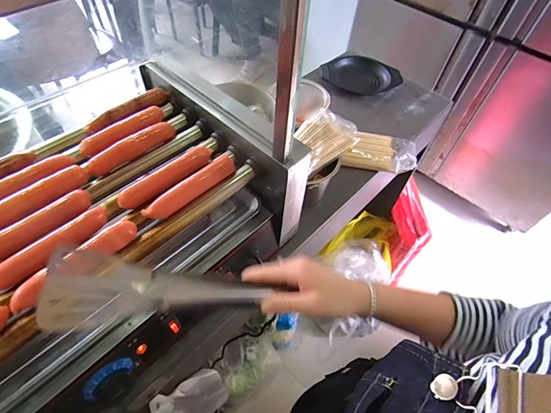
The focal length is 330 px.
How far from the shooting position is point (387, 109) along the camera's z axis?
0.829 m

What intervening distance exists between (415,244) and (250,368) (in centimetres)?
68.4

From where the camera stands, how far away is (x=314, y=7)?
4.972 feet

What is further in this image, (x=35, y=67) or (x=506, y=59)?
(x=35, y=67)

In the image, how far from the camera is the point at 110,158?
0.429 metres

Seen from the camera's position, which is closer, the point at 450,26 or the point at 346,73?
the point at 346,73

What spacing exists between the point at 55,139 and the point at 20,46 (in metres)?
1.353

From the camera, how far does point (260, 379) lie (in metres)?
1.098

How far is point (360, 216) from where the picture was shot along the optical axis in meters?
1.200

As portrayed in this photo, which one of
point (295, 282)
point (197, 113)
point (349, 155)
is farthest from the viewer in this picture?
point (349, 155)

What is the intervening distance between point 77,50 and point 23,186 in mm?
1491

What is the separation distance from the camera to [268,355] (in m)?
1.132

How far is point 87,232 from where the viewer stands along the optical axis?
371mm

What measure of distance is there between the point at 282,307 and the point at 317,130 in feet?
1.186

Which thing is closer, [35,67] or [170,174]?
[170,174]

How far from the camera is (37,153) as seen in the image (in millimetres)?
428

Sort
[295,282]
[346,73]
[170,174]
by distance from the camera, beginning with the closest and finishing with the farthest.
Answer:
1. [295,282]
2. [170,174]
3. [346,73]

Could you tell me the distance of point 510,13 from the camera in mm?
1123

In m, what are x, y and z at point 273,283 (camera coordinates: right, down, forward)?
(-0.003, 0.084, 0.363)

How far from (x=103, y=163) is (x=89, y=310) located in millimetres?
231

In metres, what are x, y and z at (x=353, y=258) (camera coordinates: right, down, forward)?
(0.280, 0.187, 1.191)

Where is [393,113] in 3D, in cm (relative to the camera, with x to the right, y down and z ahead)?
(29.5, -23.1, 83.0)

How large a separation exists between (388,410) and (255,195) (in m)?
0.323
